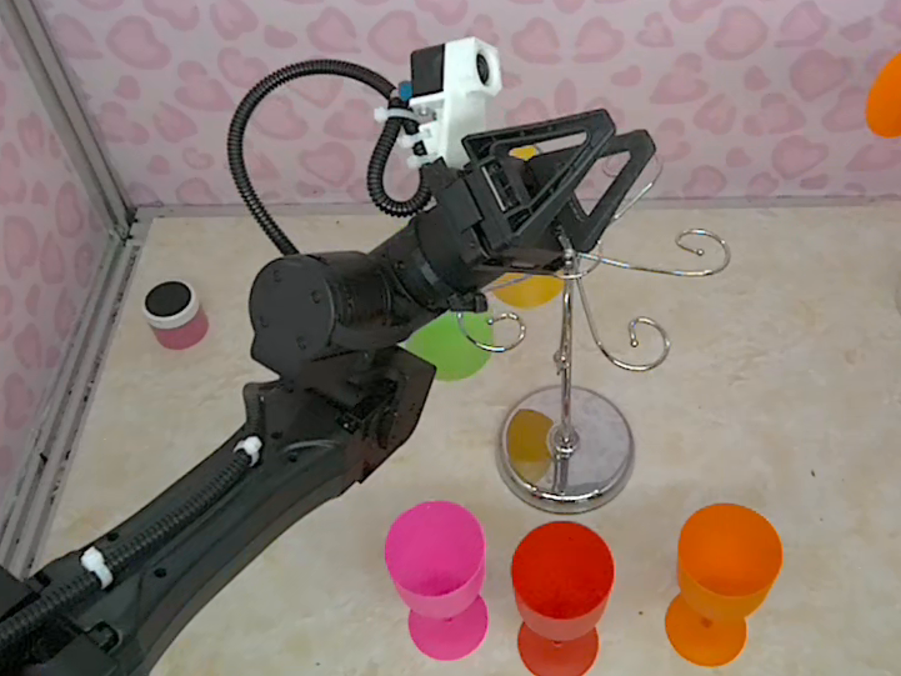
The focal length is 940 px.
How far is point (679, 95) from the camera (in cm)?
113.9
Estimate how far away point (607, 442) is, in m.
0.988
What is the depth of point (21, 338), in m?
1.051
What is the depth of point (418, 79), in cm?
55.9
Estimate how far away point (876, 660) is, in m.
0.862
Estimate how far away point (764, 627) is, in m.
0.877
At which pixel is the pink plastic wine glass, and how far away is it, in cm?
(436, 555), 79.3 cm
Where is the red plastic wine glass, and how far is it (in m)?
(562, 572), 0.752 m
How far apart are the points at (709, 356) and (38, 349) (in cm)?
78.0
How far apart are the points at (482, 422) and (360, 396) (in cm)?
47.0
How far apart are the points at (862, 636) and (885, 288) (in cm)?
44.0
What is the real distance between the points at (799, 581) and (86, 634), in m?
0.686
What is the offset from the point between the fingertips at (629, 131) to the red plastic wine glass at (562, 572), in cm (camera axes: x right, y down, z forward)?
-2.4, 31.4, 24.3
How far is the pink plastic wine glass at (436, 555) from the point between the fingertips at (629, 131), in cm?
44.1
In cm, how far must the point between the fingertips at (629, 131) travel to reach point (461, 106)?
10.3
